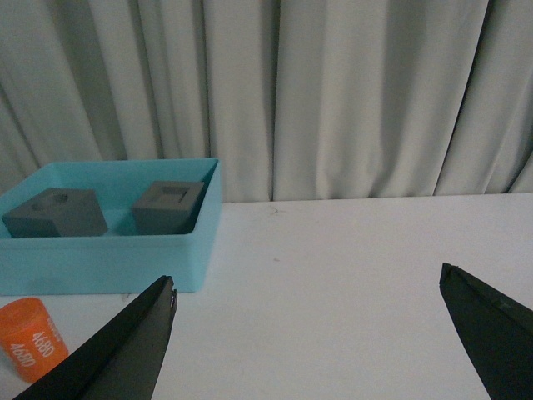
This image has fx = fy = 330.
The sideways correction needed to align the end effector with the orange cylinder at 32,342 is 0.238 m to the left.
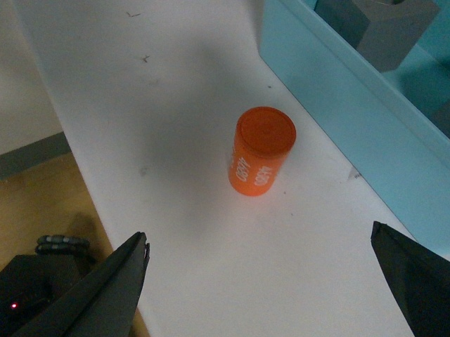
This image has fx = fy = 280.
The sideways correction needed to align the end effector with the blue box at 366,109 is 0.111 m to the right.
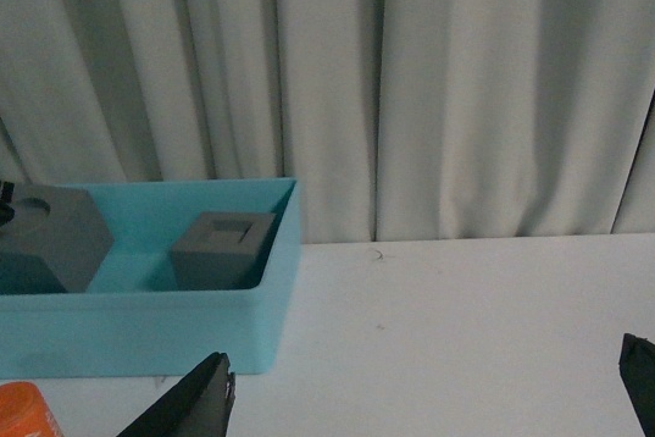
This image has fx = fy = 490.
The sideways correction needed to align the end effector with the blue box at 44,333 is 0.290 m to the left.
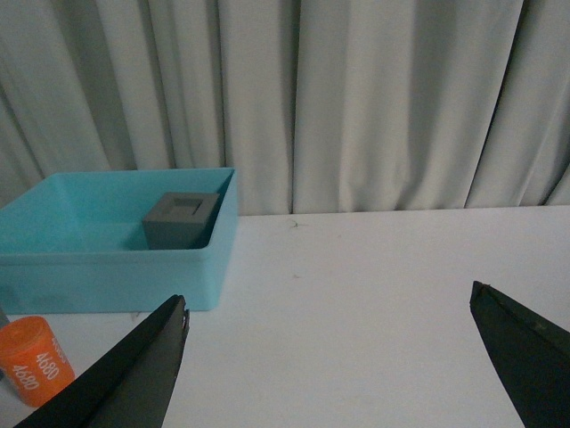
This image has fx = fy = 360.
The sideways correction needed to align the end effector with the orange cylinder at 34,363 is 0.239 m to the left.
